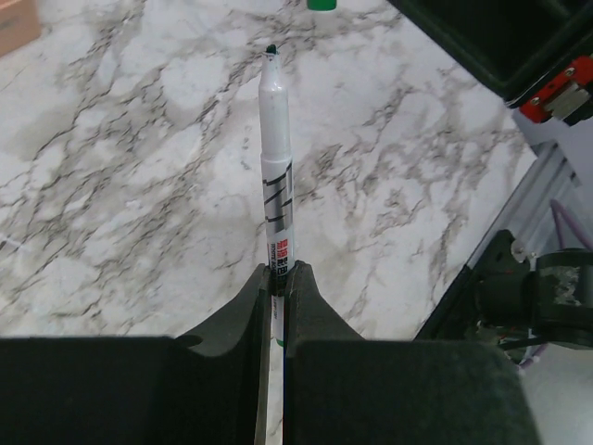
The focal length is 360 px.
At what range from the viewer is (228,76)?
1.078ft

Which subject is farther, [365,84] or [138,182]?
[365,84]

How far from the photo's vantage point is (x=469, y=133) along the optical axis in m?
0.480

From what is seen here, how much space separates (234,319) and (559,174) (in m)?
0.646

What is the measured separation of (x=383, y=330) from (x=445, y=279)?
0.108 metres

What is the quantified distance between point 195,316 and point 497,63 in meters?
0.255

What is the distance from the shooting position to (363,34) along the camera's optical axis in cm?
41.7

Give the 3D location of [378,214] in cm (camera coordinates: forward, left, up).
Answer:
(38.6, -8.3, 1.4)

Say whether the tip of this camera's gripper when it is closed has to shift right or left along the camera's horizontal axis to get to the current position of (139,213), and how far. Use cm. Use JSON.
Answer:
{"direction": "left", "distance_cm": 11.6}

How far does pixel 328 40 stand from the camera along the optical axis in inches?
15.38

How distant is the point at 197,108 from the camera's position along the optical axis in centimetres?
31.1

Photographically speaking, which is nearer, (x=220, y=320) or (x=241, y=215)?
(x=220, y=320)

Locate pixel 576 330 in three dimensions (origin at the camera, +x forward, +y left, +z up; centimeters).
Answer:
(31.7, -24.4, -9.1)

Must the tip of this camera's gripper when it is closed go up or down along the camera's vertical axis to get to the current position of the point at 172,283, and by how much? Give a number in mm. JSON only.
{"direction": "down", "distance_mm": 25}

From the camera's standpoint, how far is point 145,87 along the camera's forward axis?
0.293 m

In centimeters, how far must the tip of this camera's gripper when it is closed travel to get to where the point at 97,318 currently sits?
17.7

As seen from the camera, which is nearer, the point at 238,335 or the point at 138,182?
the point at 238,335

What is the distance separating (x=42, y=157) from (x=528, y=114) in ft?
0.948

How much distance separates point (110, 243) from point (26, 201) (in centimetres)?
5.9

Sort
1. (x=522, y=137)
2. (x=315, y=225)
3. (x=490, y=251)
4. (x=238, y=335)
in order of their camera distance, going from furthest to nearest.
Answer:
(x=522, y=137) > (x=490, y=251) > (x=315, y=225) > (x=238, y=335)

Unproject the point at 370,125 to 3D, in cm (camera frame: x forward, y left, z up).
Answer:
(40.0, -7.7, 11.2)

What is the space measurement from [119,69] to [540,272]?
421mm

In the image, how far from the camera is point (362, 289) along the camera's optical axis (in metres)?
0.362

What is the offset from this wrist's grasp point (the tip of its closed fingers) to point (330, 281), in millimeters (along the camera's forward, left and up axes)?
(197, -36, -33)

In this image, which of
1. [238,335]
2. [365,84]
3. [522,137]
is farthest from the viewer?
[522,137]

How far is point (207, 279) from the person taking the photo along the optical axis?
0.961ft

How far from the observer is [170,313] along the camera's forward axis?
0.906ft
